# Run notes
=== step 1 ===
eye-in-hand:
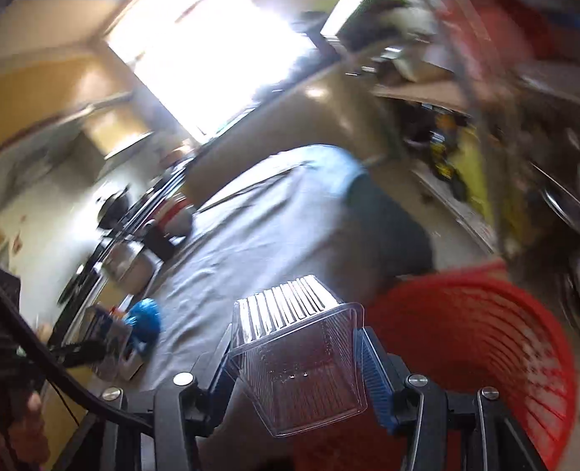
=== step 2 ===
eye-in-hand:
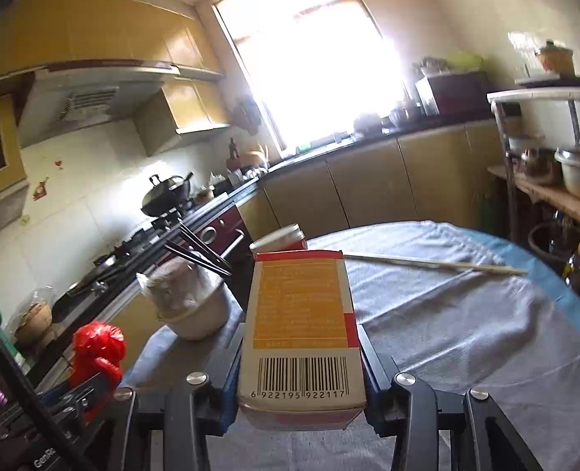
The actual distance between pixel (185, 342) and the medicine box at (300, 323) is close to 507mm.
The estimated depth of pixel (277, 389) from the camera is 74mm.
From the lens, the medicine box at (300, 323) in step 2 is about 95mm away.
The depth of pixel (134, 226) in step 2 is 1286mm.
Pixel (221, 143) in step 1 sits 1599mm from the camera.
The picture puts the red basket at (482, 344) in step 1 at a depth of 199mm.
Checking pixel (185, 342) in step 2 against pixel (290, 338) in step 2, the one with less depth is pixel (290, 338) in step 2.
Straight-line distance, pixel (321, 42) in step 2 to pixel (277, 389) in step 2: 2221mm.
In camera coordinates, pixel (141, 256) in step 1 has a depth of 680mm.
